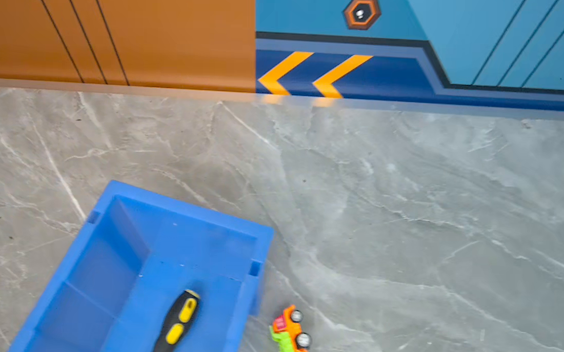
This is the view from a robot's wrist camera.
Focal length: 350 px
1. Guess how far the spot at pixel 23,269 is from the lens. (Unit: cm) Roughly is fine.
Approximately 36 centimeters
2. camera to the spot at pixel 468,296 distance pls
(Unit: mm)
Approximately 376 millimeters
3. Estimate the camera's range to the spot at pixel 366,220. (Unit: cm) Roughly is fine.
Approximately 42 centimeters
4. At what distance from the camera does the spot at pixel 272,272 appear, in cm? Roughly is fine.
Approximately 38 centimeters
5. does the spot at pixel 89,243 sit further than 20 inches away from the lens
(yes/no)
No
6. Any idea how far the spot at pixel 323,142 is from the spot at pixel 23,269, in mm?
Approximately 388 millimeters
